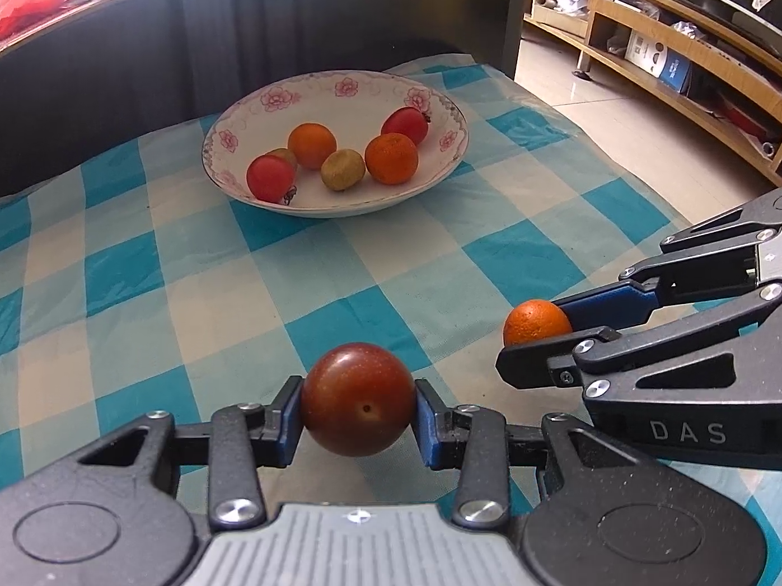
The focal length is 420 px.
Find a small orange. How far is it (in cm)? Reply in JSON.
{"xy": [393, 160], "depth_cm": 24.9}
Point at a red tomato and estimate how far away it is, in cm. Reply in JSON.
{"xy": [359, 395], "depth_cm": 12.3}
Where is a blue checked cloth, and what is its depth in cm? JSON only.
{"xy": [116, 291], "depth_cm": 22.6}
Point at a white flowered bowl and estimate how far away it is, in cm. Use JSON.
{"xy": [352, 102], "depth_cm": 32.1}
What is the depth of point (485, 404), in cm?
17.9
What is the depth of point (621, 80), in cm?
110.5
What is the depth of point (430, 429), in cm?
10.5
